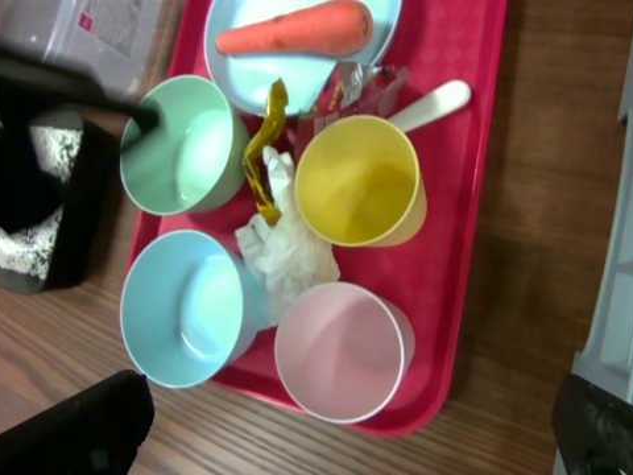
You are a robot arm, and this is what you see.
<question>The surface at (624, 126) — depth? Tell me briefly.</question>
<answer>It's about 263 mm away.</answer>
<question>need distance the surface at (478, 346) to the surface at (624, 126)
Tell me briefly.</question>
<answer>That's roughly 174 mm.</answer>
<question>I need to know which of the surface at (194, 193) and the surface at (371, 433) is farther from the camera. Tell me briefly.</question>
<answer>The surface at (194, 193), I'd say.</answer>
